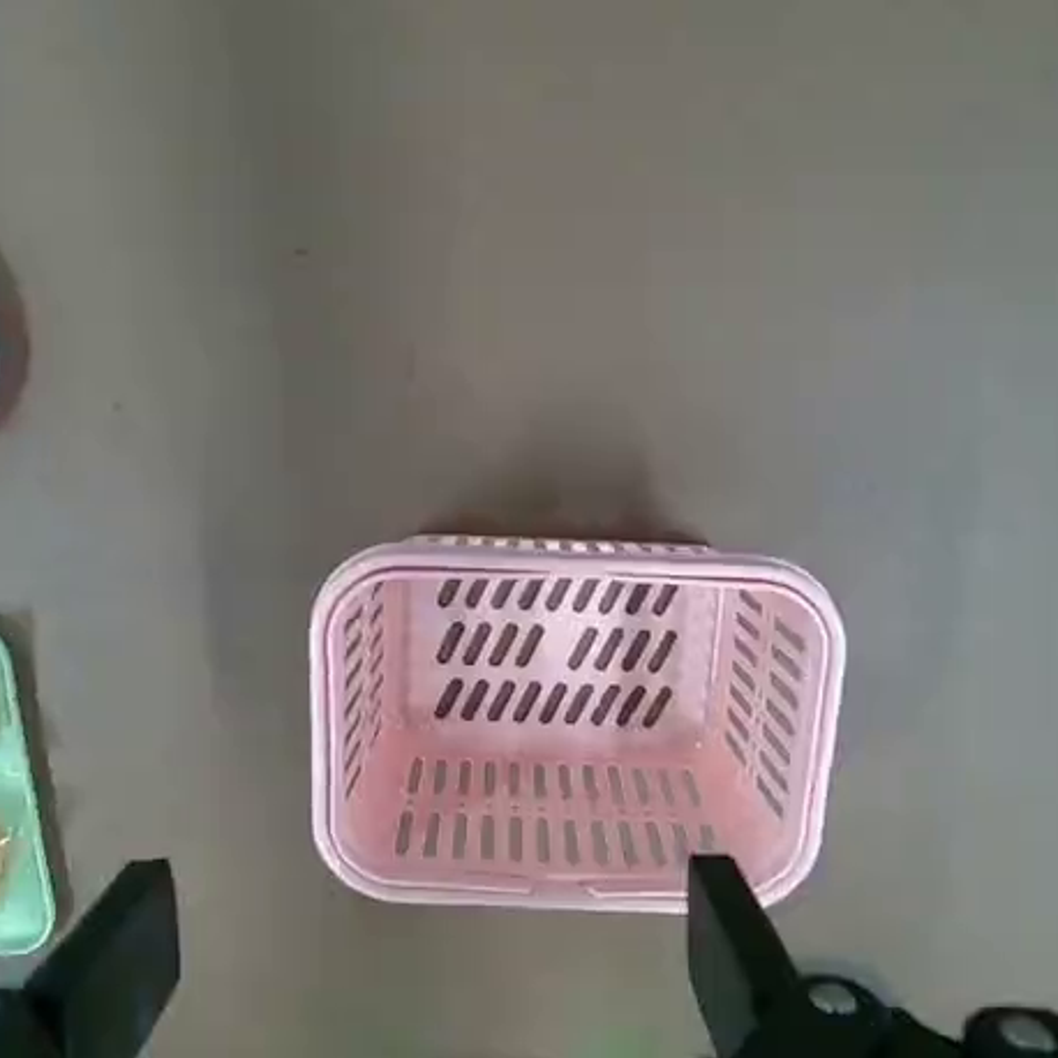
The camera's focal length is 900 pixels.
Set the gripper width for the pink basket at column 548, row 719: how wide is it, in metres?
0.275 metres
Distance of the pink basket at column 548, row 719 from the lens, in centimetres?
63.0 centimetres
